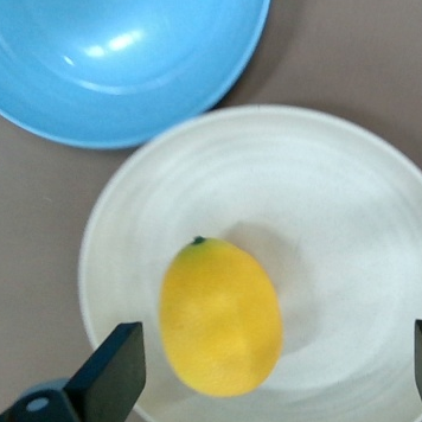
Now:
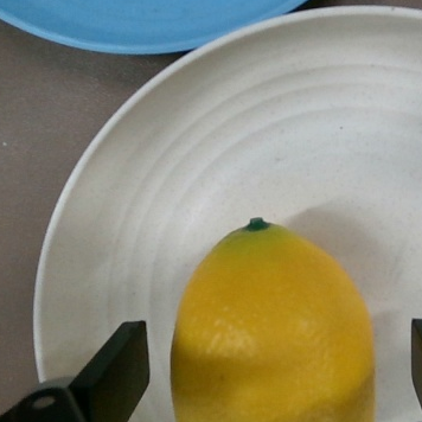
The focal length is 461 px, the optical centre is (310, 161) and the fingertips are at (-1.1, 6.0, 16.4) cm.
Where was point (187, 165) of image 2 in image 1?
[160, 203]
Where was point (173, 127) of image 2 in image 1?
[147, 184]
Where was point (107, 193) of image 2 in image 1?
[113, 227]
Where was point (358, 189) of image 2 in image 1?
[267, 206]
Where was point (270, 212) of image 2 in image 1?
[216, 226]
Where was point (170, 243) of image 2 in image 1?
[157, 250]
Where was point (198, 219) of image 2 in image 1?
[172, 234]
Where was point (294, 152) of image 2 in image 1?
[225, 188]
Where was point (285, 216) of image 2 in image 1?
[224, 227]
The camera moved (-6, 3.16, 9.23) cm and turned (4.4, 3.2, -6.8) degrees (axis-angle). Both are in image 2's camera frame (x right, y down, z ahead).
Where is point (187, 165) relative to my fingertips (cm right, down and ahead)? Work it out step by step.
In image 1: (160, 203)
Lens distortion: small
Without the rotation = (160, 203) rotated by (-4.4, -3.2, 6.8) degrees = (123, 220)
Shift in x = 123 - 187 = -64 px
Pixels from centre = 123 - 310 = -187 px
Depth = (focal length * move right - pixels from centre * move ahead) / shift = (461 * (-6) - (-187) * 9.23) / (-64) = (-2766 - (-1726.01)) / (-64) = -1039.99 / (-64) = 16.2 cm
Right of the camera = (x - centre x) * depth / focal length = (187 - 310) * 16.2 / 461 = -4.3 cm
Down from the camera = (y - centre y) * depth / focal length = (165 - 161) * 16.2 / 461 = 0.1 cm
From the fingertips = (right, down, depth) - fingertips = (-4.3, 0.1, 16.2) - (-1.1, 6.0, 16.4) = (-3.2, -5.9, -0.2) cm
If I closed now, would that point be between the fingertips? no
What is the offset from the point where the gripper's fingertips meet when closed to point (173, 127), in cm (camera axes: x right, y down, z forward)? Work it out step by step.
In image 1: (147, 184)
Lens distortion: small
Without the rotation = (147, 184) rotated by (-4.4, -3.2, 6.8) degrees = (113, 199)
Shift in y = 199 - 127 = 72 px
Pixels from centre = 199 - 161 = 38 px
Depth = (focal length * move down - pixels from centre * move ahead) / shift = (461 * 3.16 - 38 * 9.23) / 72 = (1456.76 - 350.74) / 72 = 1106.02 / 72 = 15.4 cm
Right of the camera = (x - centre x) * depth / focal length = (173 - 310) * 15.4 / 461 = -4.6 cm
Down from the camera = (y - centre y) * depth / focal length = (127 - 161) * 15.4 / 461 = -1.1 cm
From the fingertips = (right, down, depth) - fingertips = (-4.6, -1.1, 15.4) - (-1.1, 6.0, 16.4) = (-3.5, -7.1, -1.0) cm
If I closed now, would that point be between the fingertips? no
